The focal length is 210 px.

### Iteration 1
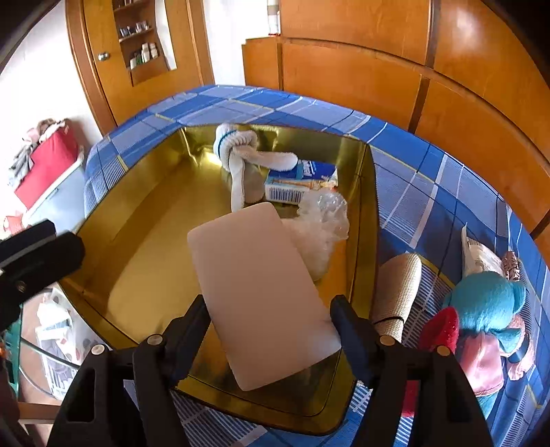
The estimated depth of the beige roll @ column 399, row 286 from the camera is 12.3 cm.

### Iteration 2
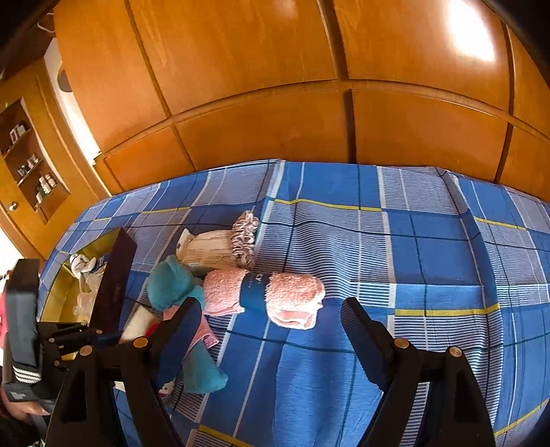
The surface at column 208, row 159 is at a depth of 46.0 cm.
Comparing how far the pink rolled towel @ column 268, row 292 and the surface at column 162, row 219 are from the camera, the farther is the surface at column 162, row 219.
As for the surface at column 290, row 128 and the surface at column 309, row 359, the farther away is the surface at column 290, row 128.
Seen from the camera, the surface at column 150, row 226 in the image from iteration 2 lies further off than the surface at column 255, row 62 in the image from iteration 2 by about 10.7 cm.

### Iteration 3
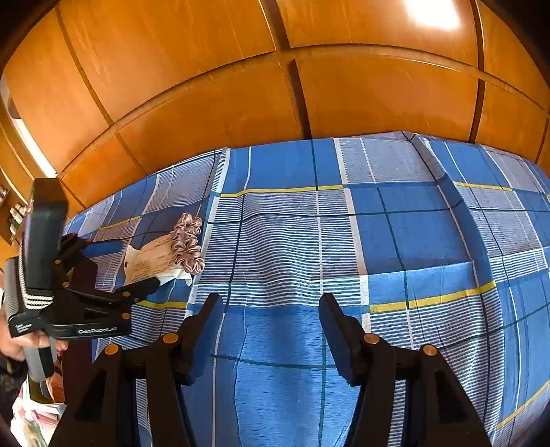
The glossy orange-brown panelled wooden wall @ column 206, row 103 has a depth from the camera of 29.5 cm.

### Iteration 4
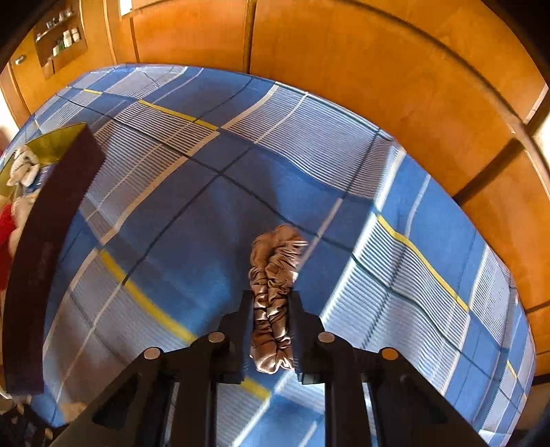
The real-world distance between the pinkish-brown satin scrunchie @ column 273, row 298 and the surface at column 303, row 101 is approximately 21.9 cm.
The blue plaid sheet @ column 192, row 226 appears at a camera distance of 14.0 cm.
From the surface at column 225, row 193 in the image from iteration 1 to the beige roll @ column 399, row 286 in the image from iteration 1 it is 19.9 cm.
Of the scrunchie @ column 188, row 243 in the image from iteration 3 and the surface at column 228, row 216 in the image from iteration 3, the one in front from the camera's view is the scrunchie @ column 188, row 243 in the image from iteration 3.
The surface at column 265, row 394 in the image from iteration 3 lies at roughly 13.2 cm from the camera.
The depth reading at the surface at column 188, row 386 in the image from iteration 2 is 14.4 cm.
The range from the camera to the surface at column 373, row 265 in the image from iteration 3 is 17.7 cm.
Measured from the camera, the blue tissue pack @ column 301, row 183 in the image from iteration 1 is 19.7 cm away.
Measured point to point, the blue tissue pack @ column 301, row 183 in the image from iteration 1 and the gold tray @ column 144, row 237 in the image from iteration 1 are 17.9 cm apart.
